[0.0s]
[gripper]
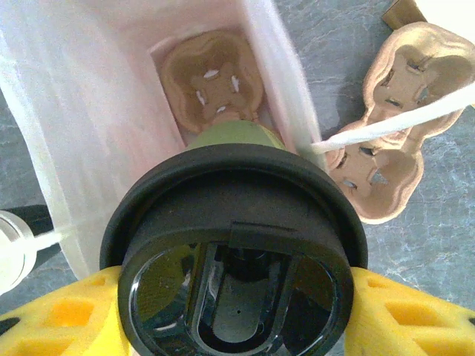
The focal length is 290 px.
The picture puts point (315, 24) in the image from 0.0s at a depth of 0.354 m.
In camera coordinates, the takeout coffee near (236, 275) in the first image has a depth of 0.082 m.
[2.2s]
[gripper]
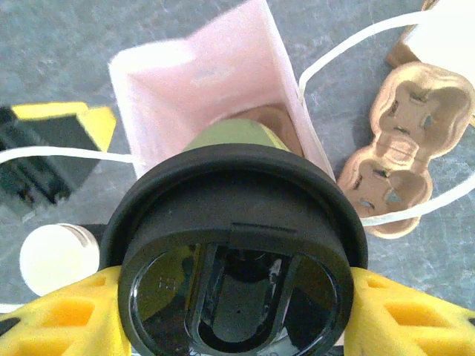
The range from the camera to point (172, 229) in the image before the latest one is 0.071 m.
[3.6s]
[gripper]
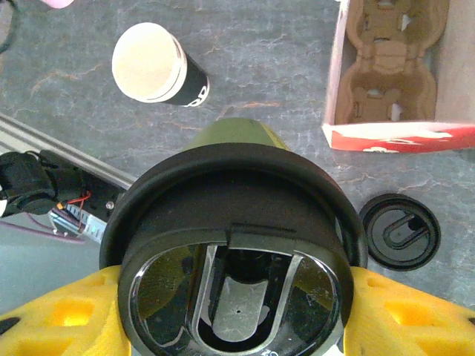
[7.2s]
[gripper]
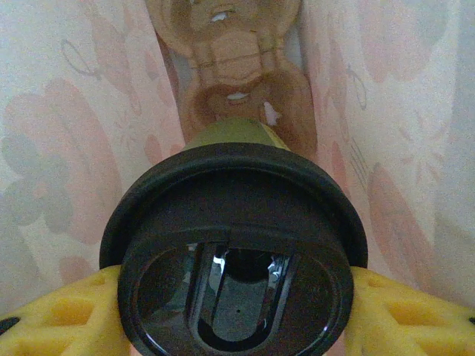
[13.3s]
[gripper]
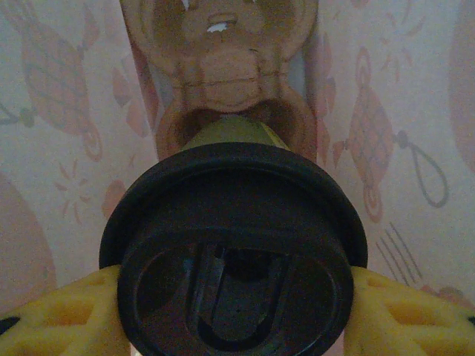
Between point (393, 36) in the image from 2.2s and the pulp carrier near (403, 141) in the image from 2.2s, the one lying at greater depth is point (393, 36) in the image from 2.2s.
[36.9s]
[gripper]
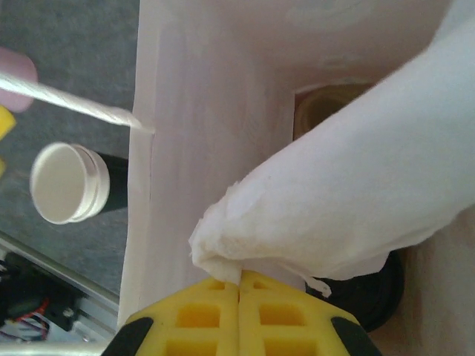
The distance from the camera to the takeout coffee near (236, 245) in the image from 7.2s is 0.070 m.
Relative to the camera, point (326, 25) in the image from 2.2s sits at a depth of 0.426 m.
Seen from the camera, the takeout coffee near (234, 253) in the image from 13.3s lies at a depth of 0.071 m.
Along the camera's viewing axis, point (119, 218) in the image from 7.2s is 0.084 m out.
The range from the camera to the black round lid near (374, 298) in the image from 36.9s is 0.192 m.
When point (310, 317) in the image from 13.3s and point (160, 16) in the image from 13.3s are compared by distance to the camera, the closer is point (310, 317) in the image from 13.3s.
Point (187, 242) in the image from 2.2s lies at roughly 0.071 m from the camera.
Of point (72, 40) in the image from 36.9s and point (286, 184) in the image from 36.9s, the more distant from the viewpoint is point (72, 40) in the image from 36.9s.
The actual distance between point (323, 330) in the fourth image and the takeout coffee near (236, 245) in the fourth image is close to 0.042 m.
